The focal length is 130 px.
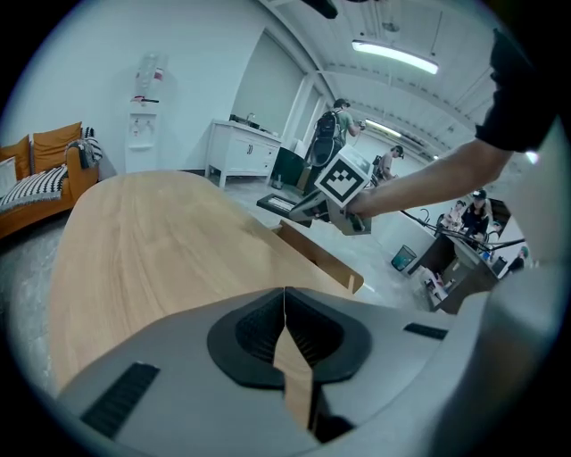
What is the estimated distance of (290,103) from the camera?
2243mm

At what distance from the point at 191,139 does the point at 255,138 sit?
0.791 meters

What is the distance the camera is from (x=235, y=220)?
0.350 meters

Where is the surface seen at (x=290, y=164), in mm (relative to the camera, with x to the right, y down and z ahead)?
(107, -1076, 2276)

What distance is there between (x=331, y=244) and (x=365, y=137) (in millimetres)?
4996

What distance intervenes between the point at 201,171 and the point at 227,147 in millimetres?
596

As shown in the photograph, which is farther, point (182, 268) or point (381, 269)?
point (381, 269)

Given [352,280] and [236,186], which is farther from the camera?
[236,186]

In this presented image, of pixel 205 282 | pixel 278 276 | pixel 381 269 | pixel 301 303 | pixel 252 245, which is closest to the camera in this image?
pixel 301 303

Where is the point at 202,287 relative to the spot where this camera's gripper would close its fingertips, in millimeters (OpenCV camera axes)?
(-132, 42, 66)

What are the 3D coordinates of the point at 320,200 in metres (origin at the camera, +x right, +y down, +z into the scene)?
(0.068, -0.046, 0.243)

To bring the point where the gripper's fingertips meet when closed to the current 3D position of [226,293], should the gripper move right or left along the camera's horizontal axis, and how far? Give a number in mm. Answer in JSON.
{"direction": "left", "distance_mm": 97}

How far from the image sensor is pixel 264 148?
5.714 ft

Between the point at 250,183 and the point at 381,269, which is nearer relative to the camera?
the point at 381,269

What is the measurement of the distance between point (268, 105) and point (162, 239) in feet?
9.000

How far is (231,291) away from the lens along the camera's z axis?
19.0cm

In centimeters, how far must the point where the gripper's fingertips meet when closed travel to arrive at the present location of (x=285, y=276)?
15.2

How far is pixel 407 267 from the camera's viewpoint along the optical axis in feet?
4.741

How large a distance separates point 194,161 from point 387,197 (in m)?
1.982

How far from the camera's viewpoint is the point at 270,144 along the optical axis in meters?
1.774

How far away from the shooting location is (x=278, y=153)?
2167mm

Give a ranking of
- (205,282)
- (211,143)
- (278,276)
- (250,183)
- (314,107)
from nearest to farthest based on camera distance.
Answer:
1. (205,282)
2. (278,276)
3. (211,143)
4. (250,183)
5. (314,107)

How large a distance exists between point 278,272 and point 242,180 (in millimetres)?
1993

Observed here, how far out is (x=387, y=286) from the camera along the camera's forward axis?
3.484ft

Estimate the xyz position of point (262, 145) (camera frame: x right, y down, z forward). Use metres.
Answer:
(-0.297, -1.089, 1.684)

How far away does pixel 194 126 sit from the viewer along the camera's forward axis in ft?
3.898

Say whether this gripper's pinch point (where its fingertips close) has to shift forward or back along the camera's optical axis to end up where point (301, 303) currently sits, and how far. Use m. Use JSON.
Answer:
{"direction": "back", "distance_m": 0.027}
